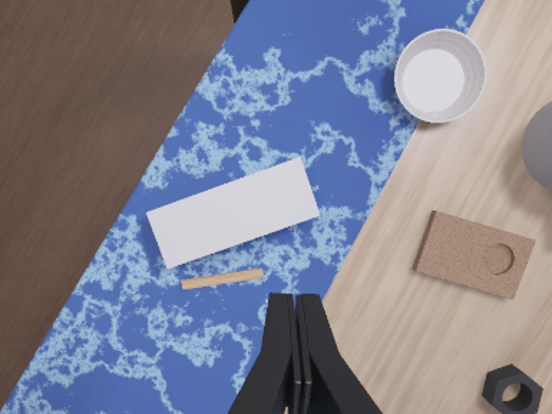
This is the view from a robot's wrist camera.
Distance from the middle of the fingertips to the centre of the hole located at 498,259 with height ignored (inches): 7.5
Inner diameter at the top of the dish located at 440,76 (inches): 2.7
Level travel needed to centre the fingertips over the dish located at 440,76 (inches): 7.0
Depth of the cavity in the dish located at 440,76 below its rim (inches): 0.6
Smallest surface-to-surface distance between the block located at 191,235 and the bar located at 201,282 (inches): 0.7
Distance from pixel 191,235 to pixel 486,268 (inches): 9.8
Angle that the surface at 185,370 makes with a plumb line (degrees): 90
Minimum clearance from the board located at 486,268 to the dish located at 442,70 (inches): 2.8
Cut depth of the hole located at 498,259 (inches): 0.2
